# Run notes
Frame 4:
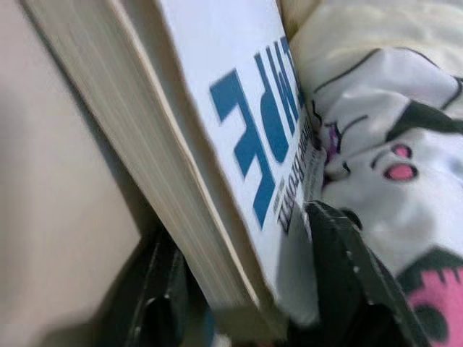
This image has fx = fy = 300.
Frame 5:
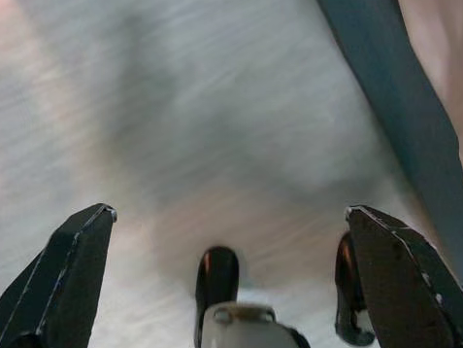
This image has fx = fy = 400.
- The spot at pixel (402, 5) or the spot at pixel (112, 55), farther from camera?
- the spot at pixel (112, 55)
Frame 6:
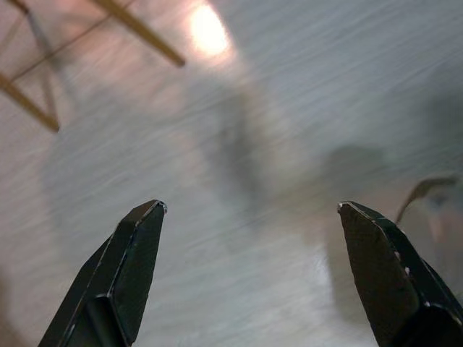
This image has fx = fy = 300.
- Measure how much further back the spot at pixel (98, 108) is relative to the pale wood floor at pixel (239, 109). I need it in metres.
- approx. 0.087 m
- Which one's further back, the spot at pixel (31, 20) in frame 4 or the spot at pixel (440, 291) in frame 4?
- the spot at pixel (440, 291) in frame 4
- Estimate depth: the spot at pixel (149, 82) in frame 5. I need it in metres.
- approx. 0.656 m
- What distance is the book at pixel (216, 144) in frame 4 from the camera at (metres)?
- approx. 0.068 m
